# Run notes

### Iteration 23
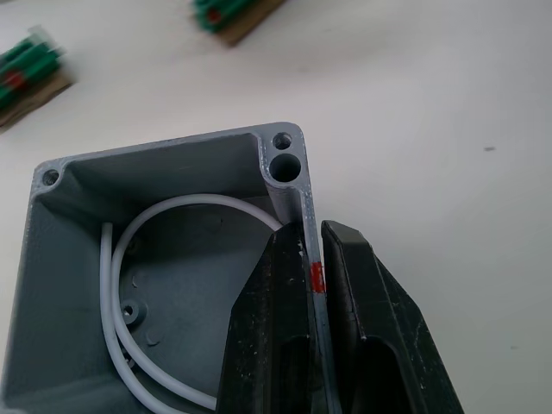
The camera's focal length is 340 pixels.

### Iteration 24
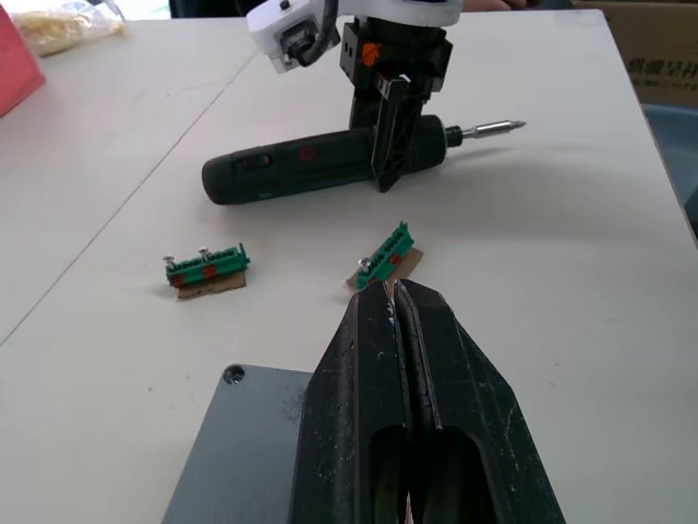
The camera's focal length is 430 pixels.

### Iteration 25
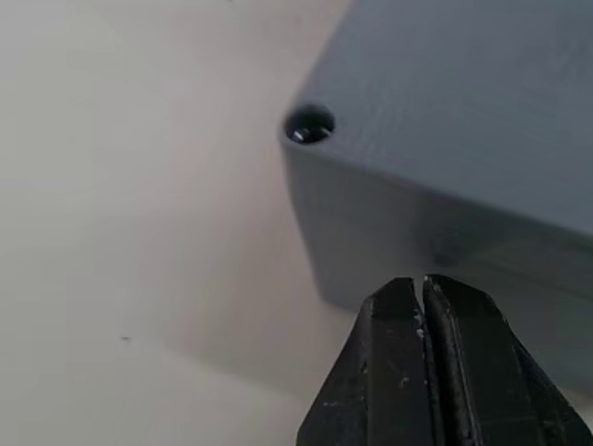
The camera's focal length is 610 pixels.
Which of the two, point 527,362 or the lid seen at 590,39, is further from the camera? lid seen at 590,39
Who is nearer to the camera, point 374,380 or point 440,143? point 374,380
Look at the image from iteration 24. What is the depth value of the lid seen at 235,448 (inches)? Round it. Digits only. 5
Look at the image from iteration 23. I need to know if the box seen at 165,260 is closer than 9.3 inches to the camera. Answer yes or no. Yes.
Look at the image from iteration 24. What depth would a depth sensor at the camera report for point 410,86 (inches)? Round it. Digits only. 10
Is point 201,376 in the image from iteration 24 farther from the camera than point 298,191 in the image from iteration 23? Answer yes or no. Yes.
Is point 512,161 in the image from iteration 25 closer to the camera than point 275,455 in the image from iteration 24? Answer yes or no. Yes.
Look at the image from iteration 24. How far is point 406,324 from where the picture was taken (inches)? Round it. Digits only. 3
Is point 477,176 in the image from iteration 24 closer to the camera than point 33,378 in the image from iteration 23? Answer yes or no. No.
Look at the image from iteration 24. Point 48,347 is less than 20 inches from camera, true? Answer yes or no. Yes.
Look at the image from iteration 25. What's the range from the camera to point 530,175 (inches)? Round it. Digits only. 3
